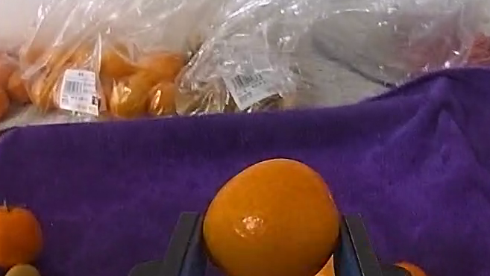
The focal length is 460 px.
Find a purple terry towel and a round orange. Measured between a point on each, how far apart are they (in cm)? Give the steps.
Purple terry towel: at (417, 159), depth ≈ 28.2 cm
Round orange: at (271, 226), depth ≈ 10.3 cm
Difference in the image plane ≈ 9.3 cm
Depth difference = 28.2 - 10.3 = 17.9 cm
Straight-line distance = √(difference in the image plane² + depth difference²) = √(9.3² + 17.9²) = 20.2 cm
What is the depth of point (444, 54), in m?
0.32
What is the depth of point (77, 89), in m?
0.39
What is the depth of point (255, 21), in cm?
33.2
